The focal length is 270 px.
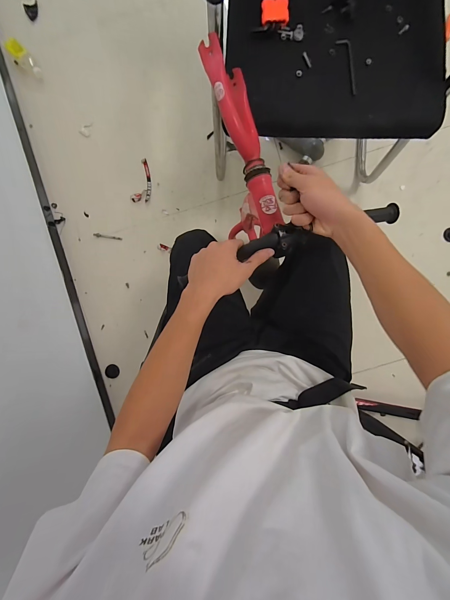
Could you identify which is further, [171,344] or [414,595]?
[171,344]

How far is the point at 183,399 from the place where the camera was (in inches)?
19.45

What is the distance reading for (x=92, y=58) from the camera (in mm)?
993

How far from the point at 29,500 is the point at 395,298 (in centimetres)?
109.8

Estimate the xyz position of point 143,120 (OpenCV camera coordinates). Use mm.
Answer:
(-307, -676, 1009)

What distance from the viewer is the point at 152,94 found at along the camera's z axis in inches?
38.44

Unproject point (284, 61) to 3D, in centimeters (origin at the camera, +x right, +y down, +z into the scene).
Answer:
(12.9, -51.3, 57.3)

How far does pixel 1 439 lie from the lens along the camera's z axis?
705 millimetres

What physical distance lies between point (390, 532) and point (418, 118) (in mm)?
758

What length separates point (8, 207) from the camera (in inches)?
31.60

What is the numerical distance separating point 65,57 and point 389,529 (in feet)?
5.060

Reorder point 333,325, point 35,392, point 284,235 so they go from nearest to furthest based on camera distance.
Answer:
point 284,235, point 333,325, point 35,392

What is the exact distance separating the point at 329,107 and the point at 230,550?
2.509 feet

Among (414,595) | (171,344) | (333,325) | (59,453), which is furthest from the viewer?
(59,453)

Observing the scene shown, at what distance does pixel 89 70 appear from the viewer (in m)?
0.999

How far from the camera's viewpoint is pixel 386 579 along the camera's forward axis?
17.8 centimetres

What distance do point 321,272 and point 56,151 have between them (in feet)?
3.623

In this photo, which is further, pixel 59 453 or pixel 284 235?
pixel 59 453

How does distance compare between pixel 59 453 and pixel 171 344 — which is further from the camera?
pixel 59 453

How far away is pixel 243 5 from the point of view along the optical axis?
0.574 metres

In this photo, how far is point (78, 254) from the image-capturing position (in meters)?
1.040

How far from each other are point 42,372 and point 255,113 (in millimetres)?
903

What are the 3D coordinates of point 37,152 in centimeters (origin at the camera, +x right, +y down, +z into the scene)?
(-73.4, -57.5, 104.4)
